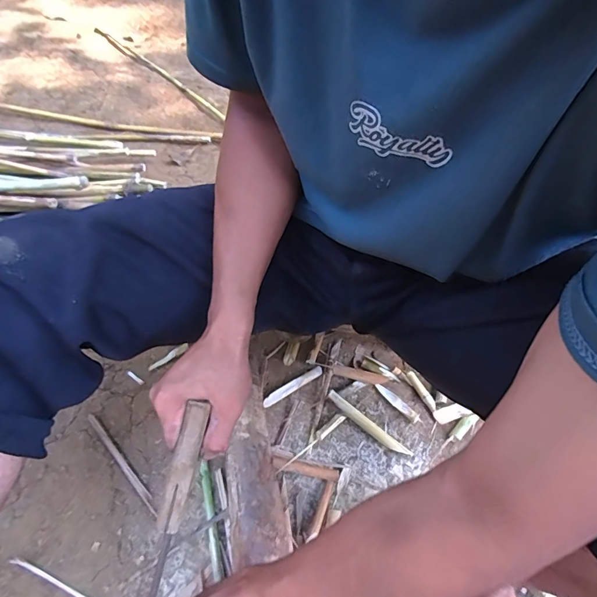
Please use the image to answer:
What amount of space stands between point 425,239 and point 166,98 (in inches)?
41.69

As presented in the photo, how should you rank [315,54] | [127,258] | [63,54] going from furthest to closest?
[63,54] > [127,258] > [315,54]

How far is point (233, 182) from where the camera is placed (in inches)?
14.96

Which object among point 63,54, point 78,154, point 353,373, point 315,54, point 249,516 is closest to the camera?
point 315,54

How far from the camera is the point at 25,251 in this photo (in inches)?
14.94

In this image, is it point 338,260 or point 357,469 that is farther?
point 357,469

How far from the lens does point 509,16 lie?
0.159m

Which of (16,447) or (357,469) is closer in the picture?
(16,447)

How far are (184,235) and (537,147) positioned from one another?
0.336 meters

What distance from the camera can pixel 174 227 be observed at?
420mm

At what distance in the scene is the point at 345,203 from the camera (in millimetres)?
324

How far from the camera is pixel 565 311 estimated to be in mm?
201

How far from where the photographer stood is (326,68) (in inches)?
9.68

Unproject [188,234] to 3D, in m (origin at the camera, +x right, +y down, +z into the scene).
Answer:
(-0.118, -0.069, 0.428)

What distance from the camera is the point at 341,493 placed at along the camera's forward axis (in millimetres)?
531

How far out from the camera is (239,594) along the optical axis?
36.1cm

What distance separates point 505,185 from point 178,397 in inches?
11.19

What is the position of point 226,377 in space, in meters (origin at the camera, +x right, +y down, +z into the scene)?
(-0.063, 0.069, 0.350)

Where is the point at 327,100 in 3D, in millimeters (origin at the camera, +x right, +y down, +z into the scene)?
(19, -129, 260)

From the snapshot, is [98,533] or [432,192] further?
[98,533]

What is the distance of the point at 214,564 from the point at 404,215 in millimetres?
461

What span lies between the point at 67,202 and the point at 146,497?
0.522 m

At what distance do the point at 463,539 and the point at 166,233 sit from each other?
0.364 meters
